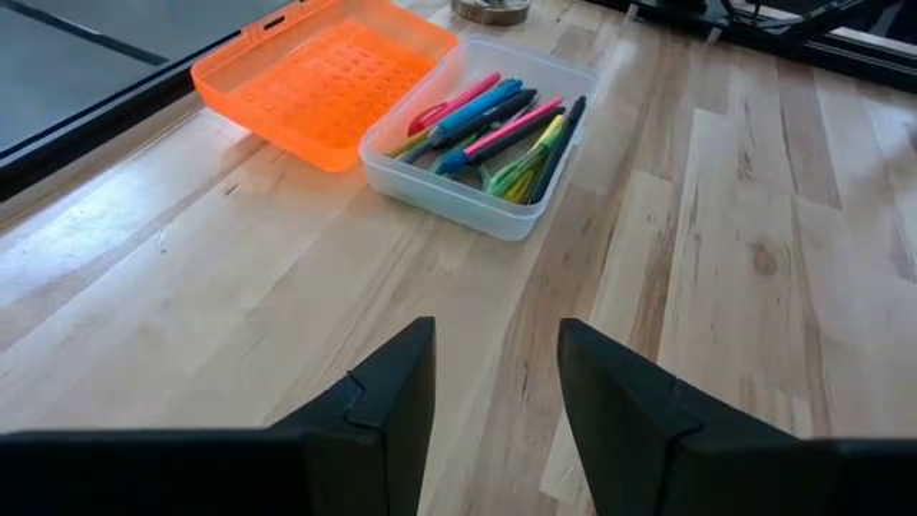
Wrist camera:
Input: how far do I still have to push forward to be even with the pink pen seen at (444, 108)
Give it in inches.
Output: 12.3
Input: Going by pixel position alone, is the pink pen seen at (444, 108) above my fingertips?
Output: yes
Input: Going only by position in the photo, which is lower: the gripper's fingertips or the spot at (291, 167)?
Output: the gripper's fingertips
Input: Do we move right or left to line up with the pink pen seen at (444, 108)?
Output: left
